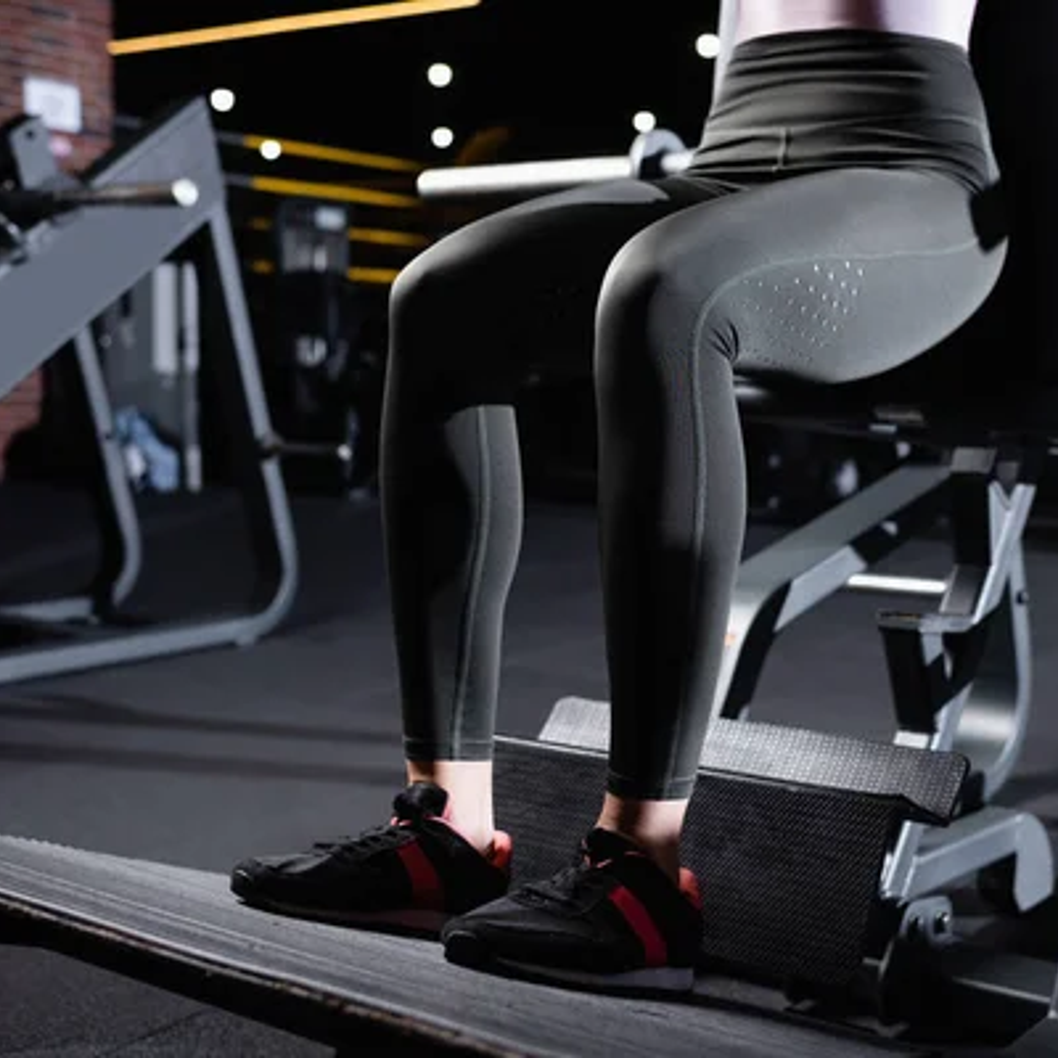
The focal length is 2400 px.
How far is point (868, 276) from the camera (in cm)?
198.4
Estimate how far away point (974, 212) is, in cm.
209.5
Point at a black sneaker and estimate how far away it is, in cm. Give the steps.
Location: (384, 871)
Edges: (234, 890), (511, 855)
Size in pixels = √((511 - 234)² + (890 - 855)²) = 279 px
Physical size ≈ 22.8 cm
Depth = focal length · physical size / size in pixels = 2400 · 22.8 / 279 = 196.1 cm
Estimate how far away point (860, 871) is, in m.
2.032
